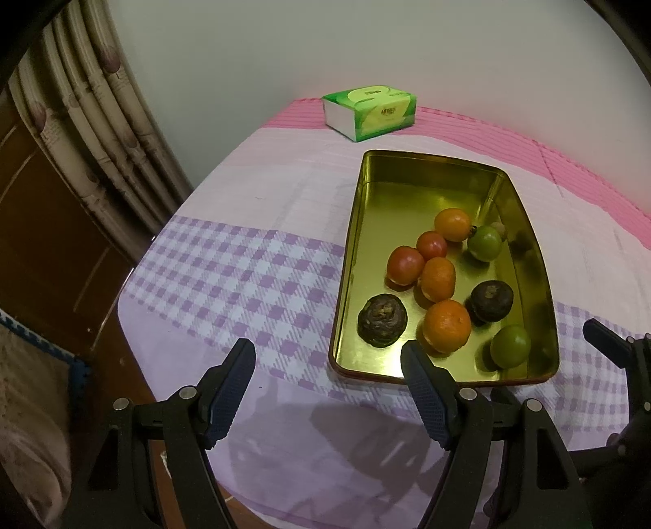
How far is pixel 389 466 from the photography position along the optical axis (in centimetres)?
14.1

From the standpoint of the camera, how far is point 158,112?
0.640 meters

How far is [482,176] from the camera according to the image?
0.238 metres

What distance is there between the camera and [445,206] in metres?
0.259

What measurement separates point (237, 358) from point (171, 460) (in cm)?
5.2

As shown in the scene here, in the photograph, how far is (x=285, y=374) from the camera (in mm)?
189

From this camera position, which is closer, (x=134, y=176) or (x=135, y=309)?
(x=135, y=309)

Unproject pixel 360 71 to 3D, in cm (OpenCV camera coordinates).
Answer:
(7.2, -42.8, 39.7)

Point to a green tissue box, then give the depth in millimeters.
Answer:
[369, 112], 313 millimeters

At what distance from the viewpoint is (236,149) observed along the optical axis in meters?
0.388

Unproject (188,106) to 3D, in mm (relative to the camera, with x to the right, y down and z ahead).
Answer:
(-460, -556, 599)

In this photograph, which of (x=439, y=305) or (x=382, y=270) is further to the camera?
(x=382, y=270)

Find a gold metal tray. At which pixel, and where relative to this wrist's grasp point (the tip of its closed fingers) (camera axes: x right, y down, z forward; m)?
[423,179], offset (0.117, -0.149, 0.140)

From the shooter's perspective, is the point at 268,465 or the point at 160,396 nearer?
the point at 268,465

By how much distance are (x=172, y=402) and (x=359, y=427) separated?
5.60 inches

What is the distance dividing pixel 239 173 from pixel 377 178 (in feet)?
0.679

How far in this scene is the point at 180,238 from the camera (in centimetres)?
28.8

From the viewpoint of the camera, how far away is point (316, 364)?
0.190 meters

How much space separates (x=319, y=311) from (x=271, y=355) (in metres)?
0.056
